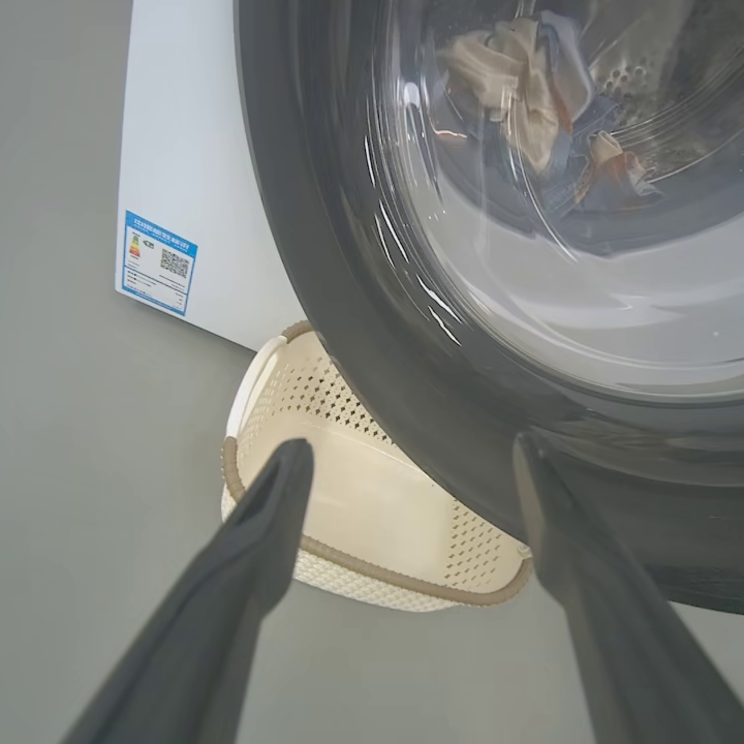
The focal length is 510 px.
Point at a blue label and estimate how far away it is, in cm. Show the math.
Position in the image: (159, 261)
Edge pixels: (122, 259), (193, 270)
Size in pixels = √((193 - 122)² + (270 - 259)²) = 72 px
Real size ≈ 7.2 cm
Depth = focal length × real size / size in pixels = 510 × 7.2 / 72 = 51.0 cm
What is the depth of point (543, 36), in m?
0.382
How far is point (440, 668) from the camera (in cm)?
47.2
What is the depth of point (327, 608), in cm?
45.4
